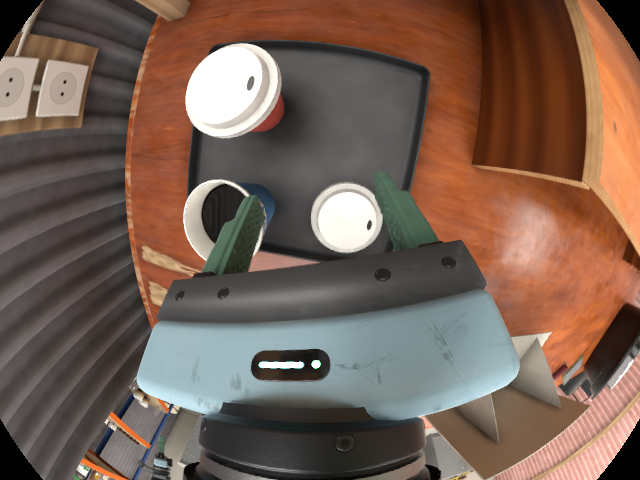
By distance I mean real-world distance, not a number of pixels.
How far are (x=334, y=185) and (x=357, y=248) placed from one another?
0.265ft

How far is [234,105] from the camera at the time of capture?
132 mm

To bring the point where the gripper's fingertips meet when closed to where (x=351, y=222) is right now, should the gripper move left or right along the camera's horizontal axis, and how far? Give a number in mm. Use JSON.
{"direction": "right", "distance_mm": 38}

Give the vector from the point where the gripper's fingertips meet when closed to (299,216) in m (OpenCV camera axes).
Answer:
(-0.022, 0.003, 0.116)

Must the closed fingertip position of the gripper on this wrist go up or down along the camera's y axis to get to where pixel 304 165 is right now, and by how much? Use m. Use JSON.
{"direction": "up", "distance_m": 0.055}

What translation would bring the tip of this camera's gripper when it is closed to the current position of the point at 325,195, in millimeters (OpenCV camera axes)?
(9, -19, 97)

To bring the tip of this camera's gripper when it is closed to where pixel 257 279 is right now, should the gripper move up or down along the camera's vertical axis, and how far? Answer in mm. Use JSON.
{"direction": "down", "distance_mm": 44}

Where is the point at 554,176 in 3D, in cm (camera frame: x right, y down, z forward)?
(19.1, -5.2, 10.1)

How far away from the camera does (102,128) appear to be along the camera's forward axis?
8.75 inches

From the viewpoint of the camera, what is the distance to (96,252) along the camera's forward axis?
284 millimetres

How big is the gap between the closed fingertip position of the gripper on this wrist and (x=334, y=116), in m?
0.133

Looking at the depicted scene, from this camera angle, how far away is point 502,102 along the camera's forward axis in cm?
15.5

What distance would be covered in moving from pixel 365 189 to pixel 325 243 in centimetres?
8.0

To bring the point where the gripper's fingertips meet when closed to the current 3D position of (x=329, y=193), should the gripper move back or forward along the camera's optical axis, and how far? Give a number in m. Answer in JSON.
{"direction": "forward", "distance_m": 0.096}

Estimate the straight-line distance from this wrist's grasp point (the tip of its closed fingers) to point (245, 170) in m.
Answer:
0.143

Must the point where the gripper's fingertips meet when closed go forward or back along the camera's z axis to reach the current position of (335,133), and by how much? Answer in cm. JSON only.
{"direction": "forward", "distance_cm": 8.0}

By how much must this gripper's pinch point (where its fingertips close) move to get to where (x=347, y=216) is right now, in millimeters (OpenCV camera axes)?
(33, 5, 93)

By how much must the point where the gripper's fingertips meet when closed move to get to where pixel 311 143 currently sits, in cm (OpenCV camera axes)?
(-0.7, -7.9, 8.6)

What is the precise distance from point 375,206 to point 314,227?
0.076 meters

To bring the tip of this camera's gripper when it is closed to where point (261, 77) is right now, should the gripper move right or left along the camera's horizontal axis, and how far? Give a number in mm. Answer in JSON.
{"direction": "left", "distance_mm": 39}
